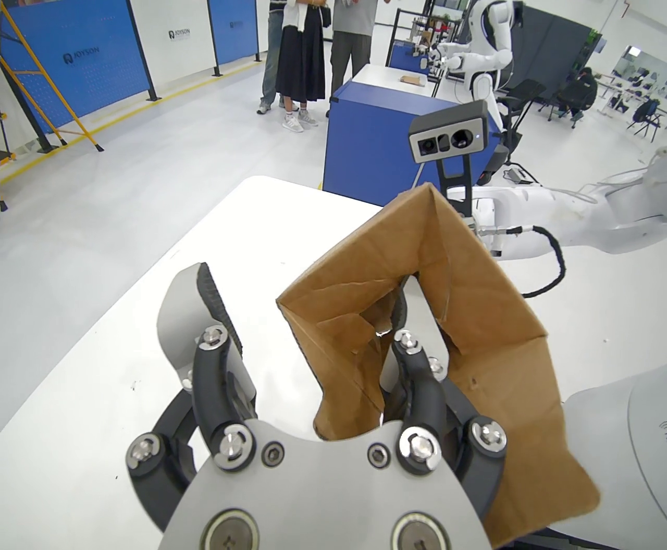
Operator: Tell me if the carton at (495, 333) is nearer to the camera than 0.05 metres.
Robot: Nope.
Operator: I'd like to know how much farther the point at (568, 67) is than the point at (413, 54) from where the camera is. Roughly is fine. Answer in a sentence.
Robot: The extra depth of the point at (568, 67) over the point at (413, 54) is 1.6 metres.
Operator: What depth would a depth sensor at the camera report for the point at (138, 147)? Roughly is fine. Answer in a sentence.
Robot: The camera sees the point at (138, 147) at a depth of 2.1 metres.
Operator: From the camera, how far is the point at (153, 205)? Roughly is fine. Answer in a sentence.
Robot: The range from the camera to the point at (153, 205) is 1.6 metres.
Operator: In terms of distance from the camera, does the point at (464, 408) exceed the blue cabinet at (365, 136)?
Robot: Nope.
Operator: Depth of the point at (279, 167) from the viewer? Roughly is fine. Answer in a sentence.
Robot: The distance from the camera to the point at (279, 167) is 2.1 metres.
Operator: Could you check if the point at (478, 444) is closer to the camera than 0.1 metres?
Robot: Yep.
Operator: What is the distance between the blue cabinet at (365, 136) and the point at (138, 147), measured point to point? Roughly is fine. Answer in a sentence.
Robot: The straight-line distance between the blue cabinet at (365, 136) and the point at (138, 147) is 2.2 metres.
